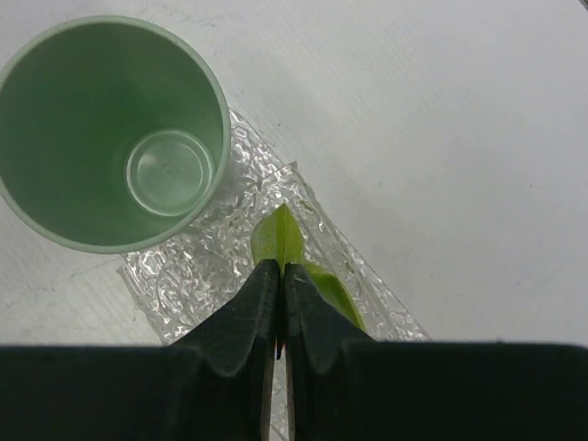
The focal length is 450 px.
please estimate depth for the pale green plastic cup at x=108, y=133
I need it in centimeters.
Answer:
Looks like 24.5 centimeters.
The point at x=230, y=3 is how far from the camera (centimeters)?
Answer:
I'd say 29.5 centimeters.
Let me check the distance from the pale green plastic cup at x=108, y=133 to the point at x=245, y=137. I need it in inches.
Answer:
It's about 3.4 inches.
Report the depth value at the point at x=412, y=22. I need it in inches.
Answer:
Roughly 12.0 inches from the viewpoint.
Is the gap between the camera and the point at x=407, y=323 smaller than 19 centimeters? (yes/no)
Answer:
no
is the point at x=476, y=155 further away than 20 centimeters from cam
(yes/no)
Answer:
yes
